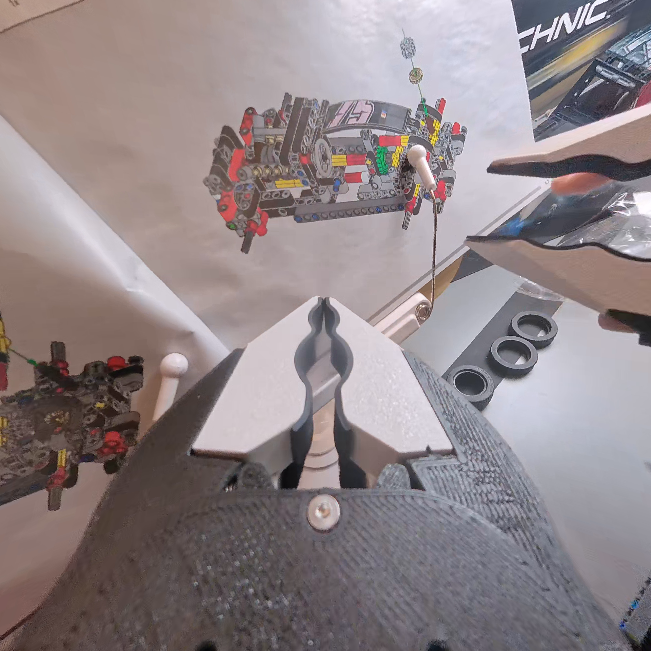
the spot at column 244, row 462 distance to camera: 63 mm.
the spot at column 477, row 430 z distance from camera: 69 mm.
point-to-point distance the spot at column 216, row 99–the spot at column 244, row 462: 136 mm.
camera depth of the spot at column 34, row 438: 103 mm.
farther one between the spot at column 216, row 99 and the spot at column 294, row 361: The spot at column 216, row 99.
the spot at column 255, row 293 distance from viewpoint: 134 mm.
